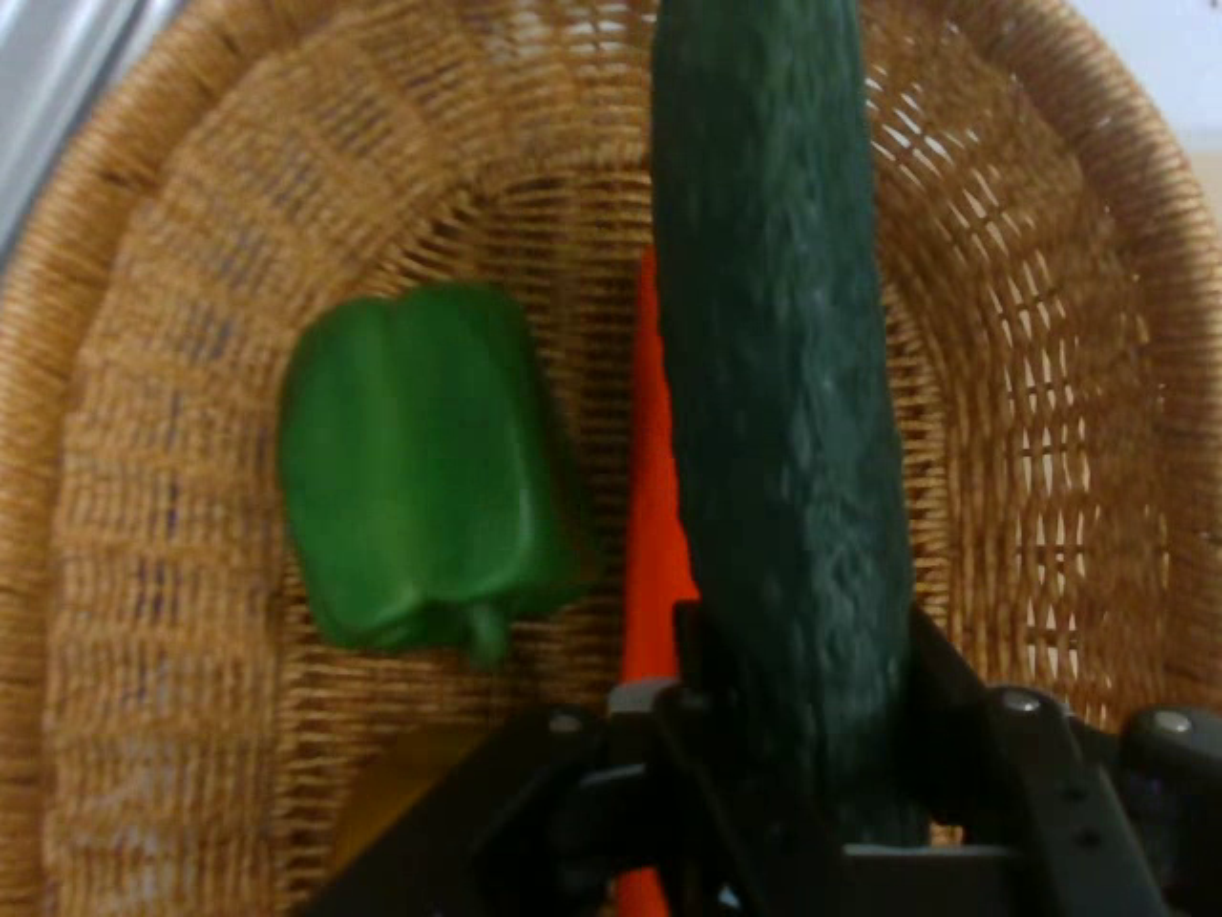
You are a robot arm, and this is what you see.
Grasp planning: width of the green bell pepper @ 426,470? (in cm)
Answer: 7.0 cm
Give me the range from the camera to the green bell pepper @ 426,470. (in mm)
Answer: 266 mm
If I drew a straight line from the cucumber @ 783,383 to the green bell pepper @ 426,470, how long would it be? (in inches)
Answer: 5.6 in
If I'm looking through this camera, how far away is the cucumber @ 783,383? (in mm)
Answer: 141 mm
